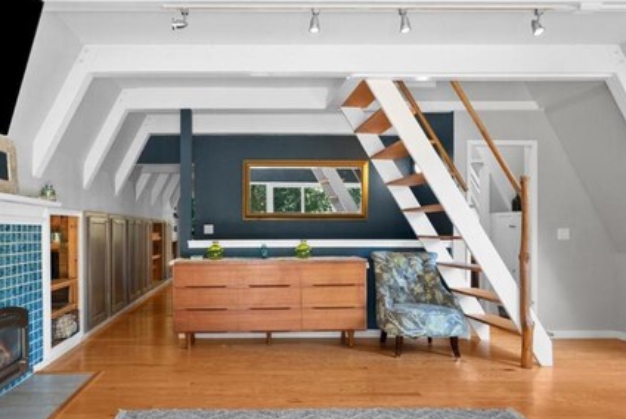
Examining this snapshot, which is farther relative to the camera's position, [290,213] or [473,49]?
[290,213]

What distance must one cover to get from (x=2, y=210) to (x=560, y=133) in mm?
5413

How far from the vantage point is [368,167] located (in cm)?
589

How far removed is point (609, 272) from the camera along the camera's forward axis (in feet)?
19.0

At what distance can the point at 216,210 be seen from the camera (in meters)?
5.66

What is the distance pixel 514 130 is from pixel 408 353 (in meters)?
2.74

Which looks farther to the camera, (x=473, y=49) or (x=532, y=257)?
(x=532, y=257)

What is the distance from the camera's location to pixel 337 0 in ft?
9.62

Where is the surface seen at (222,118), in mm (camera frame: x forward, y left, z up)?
(5674, 1068, 1060)

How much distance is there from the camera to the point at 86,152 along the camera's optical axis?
509 cm

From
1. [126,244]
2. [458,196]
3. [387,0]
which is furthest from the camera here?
[126,244]

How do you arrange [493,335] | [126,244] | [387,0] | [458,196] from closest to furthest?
[387,0], [458,196], [493,335], [126,244]

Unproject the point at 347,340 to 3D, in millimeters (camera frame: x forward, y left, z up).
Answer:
(5132, -340, -1342)

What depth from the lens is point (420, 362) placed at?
14.8ft

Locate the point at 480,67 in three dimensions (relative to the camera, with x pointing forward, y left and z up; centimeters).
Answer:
(426, -135, 117)

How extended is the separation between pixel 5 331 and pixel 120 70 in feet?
7.25

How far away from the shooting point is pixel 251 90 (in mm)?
5161

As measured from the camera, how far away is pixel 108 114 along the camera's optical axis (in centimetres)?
504

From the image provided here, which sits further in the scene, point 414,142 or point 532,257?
point 532,257

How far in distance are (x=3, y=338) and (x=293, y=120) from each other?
371 centimetres

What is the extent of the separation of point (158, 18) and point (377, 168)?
2.81 metres

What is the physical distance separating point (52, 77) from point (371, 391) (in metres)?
3.40

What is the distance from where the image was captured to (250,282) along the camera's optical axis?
15.9 feet
